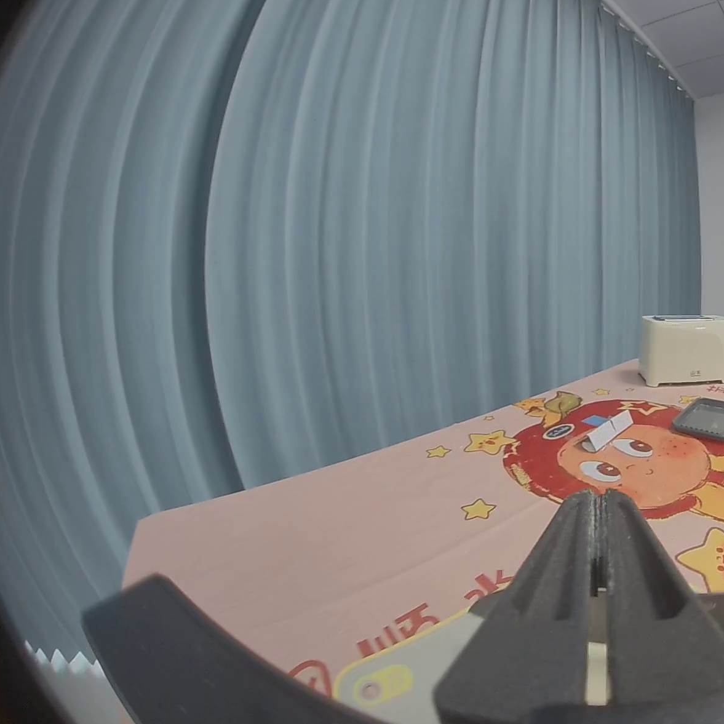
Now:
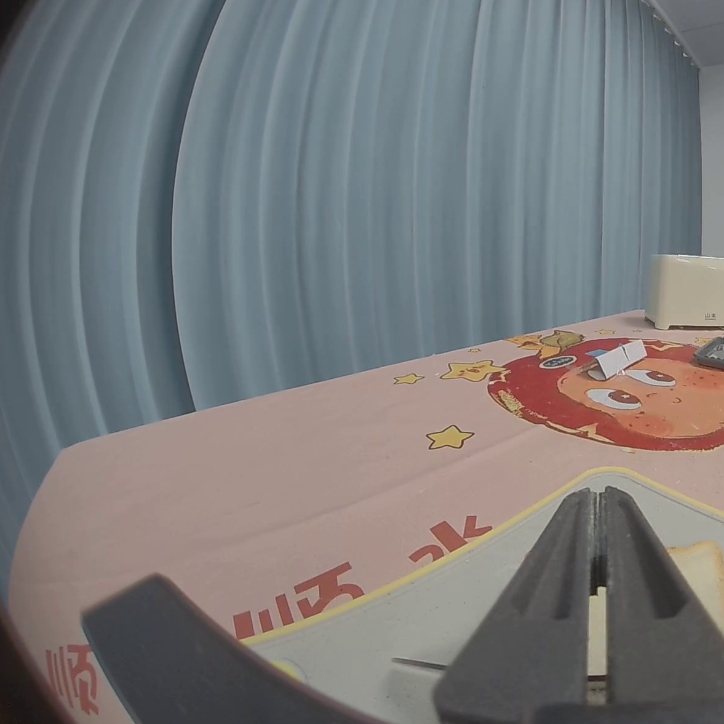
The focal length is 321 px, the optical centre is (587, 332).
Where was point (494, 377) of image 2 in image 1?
[507, 449]
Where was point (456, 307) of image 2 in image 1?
[468, 357]
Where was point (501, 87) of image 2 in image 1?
[502, 146]
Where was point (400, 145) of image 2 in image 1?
[411, 211]
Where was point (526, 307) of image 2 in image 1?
[532, 353]
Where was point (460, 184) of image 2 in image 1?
[467, 243]
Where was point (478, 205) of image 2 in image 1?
[485, 261]
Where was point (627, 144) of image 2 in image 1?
[624, 186]
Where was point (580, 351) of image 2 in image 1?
[578, 418]
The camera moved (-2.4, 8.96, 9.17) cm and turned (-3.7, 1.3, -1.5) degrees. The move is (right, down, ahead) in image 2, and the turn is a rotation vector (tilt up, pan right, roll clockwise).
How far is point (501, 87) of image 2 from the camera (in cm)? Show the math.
In image 1: (502, 146)
Lens distortion: too large to triangulate
Estimated depth ≈ 98.3 cm
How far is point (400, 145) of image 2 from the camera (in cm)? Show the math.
In image 1: (411, 211)
Lens distortion: too large to triangulate
Estimated depth ≈ 76.7 cm
